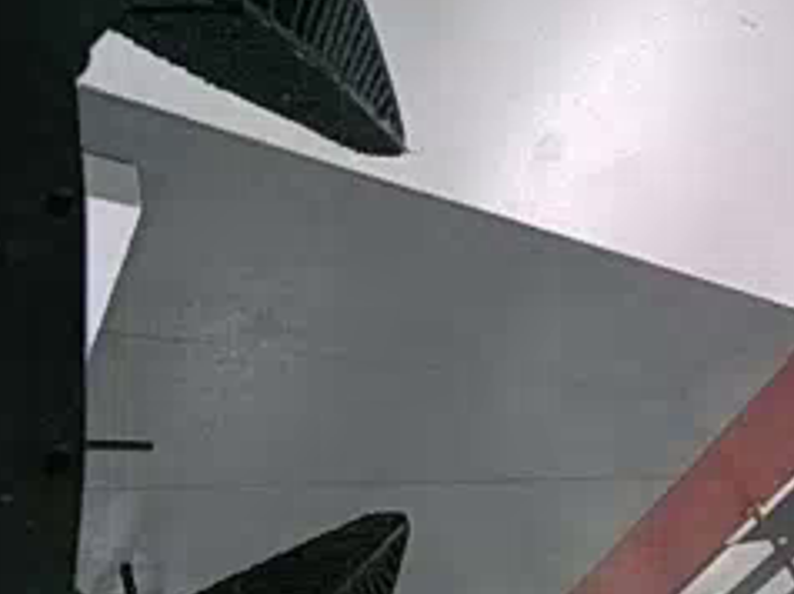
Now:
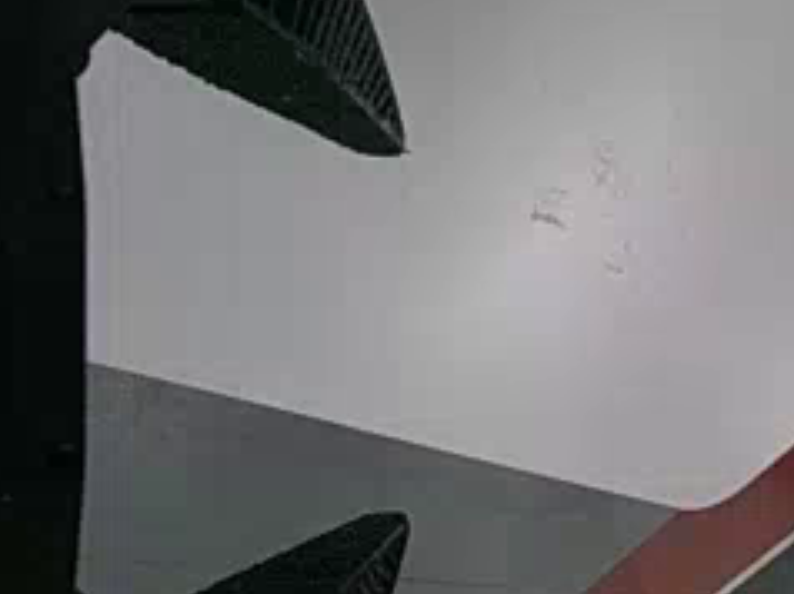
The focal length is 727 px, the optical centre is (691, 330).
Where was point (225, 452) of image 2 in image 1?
[332, 376]
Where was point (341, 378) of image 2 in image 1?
[492, 169]
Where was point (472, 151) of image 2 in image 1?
out of view
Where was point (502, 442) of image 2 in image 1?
[637, 240]
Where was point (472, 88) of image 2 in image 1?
out of view
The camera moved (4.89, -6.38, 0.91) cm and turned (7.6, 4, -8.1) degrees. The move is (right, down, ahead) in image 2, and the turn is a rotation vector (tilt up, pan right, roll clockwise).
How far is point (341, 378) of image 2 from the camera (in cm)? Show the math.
Same point in image 1: (492, 169)
Lens distortion: small
Without the rotation = (492, 169) rotated by (-7.6, -4, 8.1) degrees = (460, 236)
Shift in y = 236 − 378 = -142 px
Pixels from centre = 236 − 330 = -94 px
Depth = (focal length × move down − pixels from centre × move ahead) ÷ shift = (727 × (-6.38) − (-94) × 0.91) ÷ (-142) = (-4638.26 − (-85.54)) ÷ (-142) = -4552.72 ÷ (-142) = 32.1 cm
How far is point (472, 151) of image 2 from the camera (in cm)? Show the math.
Same point in image 1: out of view, so can't triangulate
Depth ≈ 26.6 cm
